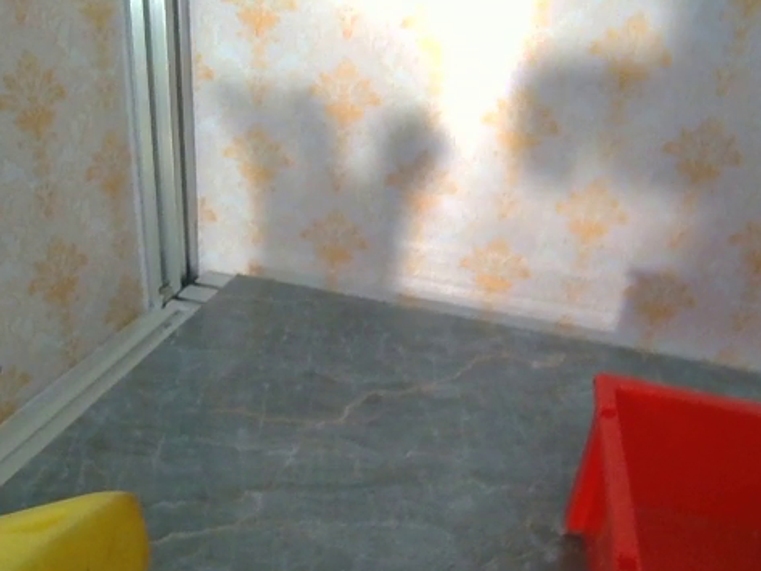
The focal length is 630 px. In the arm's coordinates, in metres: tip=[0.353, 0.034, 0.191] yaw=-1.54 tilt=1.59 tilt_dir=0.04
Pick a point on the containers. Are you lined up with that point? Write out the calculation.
Containers: at (695, 544)
Where the gripper would land if lowered straight down: below the picture
Gap right in the picture: about 0.154 m
Gap up in the picture: about 0.178 m
Picture right, in the arm's axes = (cos(yaw), sin(yaw)) = (cos(-1.54), sin(-1.54)) = (0.031, -1.000)
Picture up, in the arm's axes = (-sin(yaw), cos(yaw)) = (1.000, 0.031)
Move = gap right * picture right + gap up * picture up = 0.154 * (0.031, -1.000) + 0.178 * (1.000, 0.031) = (0.183, -0.148) m
Goal = tip + move = (0.353, 0.034) + (0.183, -0.148) = (0.536, -0.114) m
Distance to move = sqrt(0.183^2 + (-0.148)^2) = 0.235 m
Lined up (within 0.02 m)? 0.235 >= 0.02, so no
